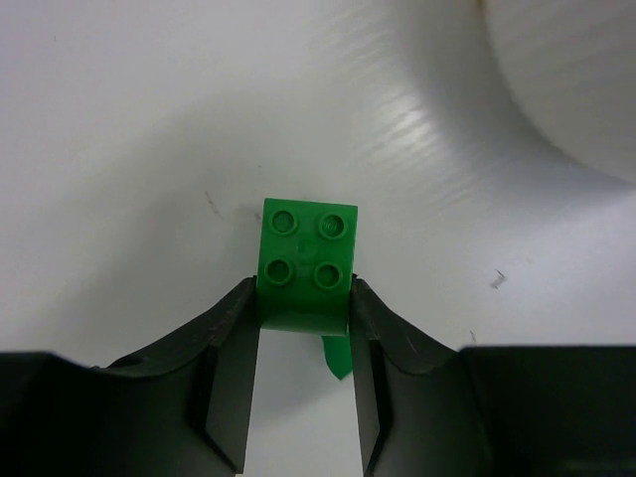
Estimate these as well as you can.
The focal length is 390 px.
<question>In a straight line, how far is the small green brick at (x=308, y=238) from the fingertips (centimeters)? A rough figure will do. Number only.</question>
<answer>3</answer>
